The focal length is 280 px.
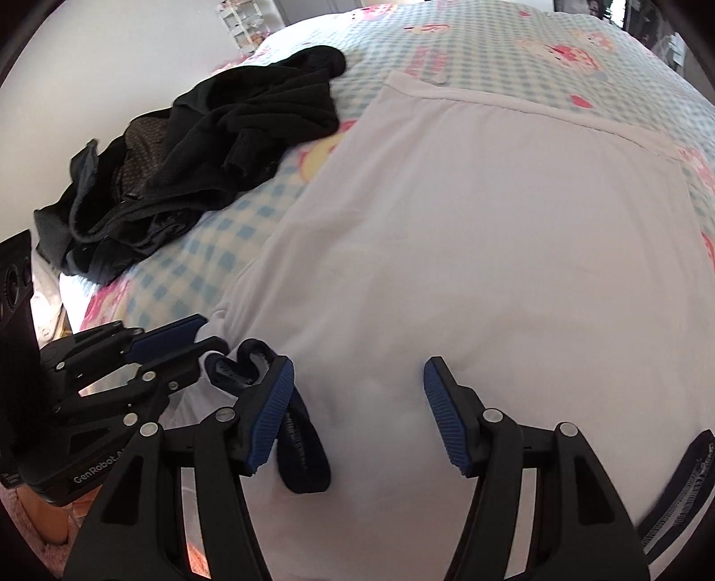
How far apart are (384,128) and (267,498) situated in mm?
306

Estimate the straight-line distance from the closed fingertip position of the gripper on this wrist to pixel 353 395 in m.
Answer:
0.02

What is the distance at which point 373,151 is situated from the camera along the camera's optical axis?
0.22 meters

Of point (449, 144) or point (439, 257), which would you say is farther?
point (449, 144)

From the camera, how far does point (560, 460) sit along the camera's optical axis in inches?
1.88

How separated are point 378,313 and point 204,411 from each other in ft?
0.40

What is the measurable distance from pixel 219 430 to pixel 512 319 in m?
0.14

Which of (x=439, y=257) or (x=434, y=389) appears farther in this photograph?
(x=439, y=257)

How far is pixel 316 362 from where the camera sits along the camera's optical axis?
0.470 feet

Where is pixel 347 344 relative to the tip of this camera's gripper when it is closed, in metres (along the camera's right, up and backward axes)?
(-0.005, 0.008, -0.014)

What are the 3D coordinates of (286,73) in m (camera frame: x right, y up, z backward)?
(-0.102, 0.321, -0.302)

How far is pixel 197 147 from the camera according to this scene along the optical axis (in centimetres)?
21.8

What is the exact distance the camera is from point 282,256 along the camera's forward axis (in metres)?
0.19

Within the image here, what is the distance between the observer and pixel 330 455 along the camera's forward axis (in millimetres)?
114

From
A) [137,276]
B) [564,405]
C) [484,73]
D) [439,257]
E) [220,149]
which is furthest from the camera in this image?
[484,73]

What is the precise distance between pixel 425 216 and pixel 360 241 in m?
0.04

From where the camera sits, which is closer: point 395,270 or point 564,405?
point 564,405

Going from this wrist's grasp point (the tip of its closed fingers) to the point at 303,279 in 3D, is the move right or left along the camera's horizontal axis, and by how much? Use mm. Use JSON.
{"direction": "left", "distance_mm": 34}

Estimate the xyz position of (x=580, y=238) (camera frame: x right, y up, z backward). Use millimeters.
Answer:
(144, 33, -129)

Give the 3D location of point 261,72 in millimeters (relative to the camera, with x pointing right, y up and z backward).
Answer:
(-132, 305, -275)

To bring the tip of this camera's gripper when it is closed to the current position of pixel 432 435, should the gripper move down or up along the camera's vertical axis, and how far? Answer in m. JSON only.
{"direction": "down", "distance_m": 0.028}

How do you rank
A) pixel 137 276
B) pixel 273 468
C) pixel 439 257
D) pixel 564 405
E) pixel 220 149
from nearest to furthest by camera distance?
pixel 564 405 → pixel 273 468 → pixel 439 257 → pixel 137 276 → pixel 220 149

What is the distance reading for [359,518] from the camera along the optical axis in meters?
0.10

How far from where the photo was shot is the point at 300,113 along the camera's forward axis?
0.24 metres

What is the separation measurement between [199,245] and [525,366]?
0.853ft

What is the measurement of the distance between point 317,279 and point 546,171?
200mm

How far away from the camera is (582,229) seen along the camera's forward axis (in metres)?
0.13
